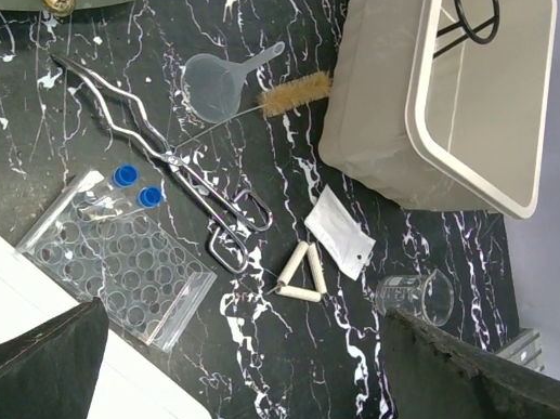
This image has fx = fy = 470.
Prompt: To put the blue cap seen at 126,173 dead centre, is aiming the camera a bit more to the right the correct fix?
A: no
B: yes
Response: A

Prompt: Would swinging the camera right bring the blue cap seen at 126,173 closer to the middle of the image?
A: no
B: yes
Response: A

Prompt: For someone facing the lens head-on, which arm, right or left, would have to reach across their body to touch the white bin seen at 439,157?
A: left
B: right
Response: B

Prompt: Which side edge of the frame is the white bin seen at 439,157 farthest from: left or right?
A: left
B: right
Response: A

